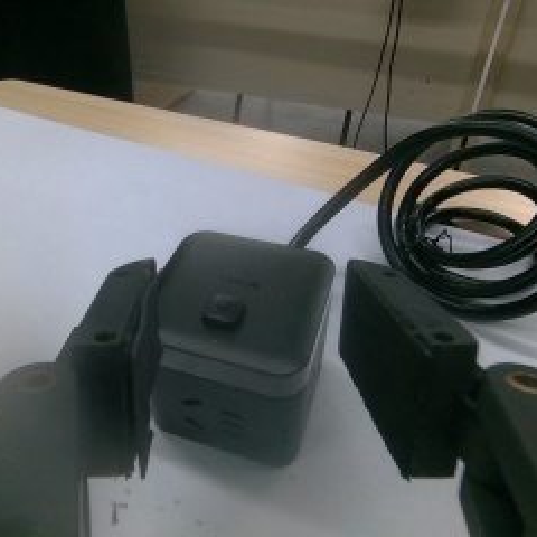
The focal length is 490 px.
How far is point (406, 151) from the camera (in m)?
0.206
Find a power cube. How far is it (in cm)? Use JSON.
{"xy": [242, 336], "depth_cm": 15.0}
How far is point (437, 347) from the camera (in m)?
0.070
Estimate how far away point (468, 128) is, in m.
0.190
